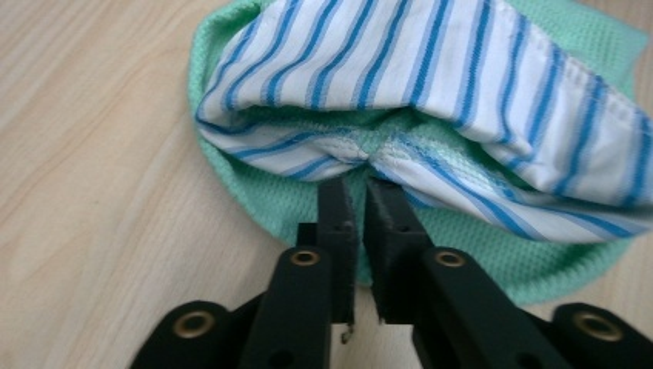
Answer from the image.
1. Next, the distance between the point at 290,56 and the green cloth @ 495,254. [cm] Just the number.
8.5
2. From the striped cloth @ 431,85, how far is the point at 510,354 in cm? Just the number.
6.7
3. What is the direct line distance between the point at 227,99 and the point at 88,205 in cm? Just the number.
7.5
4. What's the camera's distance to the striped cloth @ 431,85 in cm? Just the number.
9.0
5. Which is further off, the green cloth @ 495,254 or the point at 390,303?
green cloth @ 495,254
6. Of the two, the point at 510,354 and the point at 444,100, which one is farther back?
point at 444,100
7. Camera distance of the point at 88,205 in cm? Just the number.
12.4
